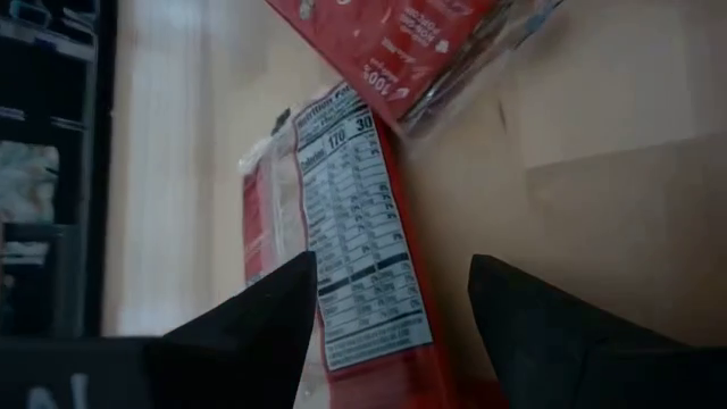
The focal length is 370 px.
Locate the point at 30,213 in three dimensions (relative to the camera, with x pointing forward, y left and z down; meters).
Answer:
(0.383, 0.353, 0.005)

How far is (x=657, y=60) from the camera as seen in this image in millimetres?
88

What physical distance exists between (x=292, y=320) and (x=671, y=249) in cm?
8.8

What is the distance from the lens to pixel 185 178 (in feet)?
0.88

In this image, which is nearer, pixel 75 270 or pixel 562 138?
pixel 562 138

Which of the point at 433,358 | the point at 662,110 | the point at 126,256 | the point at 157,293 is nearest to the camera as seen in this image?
the point at 662,110

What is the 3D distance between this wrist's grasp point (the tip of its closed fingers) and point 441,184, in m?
0.04

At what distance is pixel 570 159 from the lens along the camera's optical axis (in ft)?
0.33

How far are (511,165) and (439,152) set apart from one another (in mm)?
26

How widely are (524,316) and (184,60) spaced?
0.30m

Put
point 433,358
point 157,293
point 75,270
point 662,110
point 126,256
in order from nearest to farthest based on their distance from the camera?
point 662,110, point 433,358, point 157,293, point 126,256, point 75,270

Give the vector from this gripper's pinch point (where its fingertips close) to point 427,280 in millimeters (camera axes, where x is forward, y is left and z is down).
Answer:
(13, -10, 5)

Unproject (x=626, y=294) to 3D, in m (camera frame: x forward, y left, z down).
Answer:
(0.089, -0.064, 0.021)

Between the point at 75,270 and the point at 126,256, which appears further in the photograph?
the point at 75,270

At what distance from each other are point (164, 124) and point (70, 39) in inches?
9.63

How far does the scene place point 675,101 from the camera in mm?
85

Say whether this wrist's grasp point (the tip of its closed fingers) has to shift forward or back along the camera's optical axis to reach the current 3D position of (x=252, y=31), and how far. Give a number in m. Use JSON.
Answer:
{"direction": "forward", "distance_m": 0.106}

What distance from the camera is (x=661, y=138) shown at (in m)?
0.09

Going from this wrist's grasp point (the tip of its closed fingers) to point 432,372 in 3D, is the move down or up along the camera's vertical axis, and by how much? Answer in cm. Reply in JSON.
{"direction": "down", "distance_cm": 2.9}

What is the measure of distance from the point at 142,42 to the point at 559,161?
0.40 meters

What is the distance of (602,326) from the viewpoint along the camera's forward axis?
6.3 centimetres

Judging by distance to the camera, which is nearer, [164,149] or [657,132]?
[657,132]

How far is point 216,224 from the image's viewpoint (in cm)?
23.1

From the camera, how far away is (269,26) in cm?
20.4

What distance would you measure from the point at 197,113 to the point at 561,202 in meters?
0.25

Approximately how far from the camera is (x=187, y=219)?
26.0 centimetres

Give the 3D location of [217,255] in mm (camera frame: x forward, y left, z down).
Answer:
(227, 92, 29)
